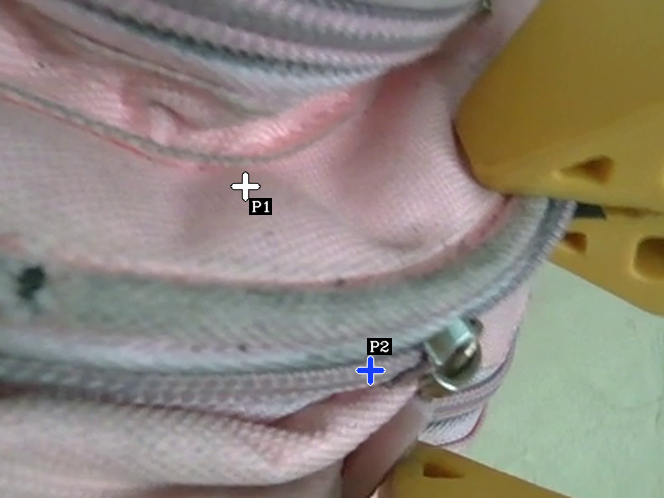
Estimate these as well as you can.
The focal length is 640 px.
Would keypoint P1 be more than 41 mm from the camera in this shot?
yes
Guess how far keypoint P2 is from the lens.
68 mm
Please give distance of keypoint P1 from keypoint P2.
23 mm
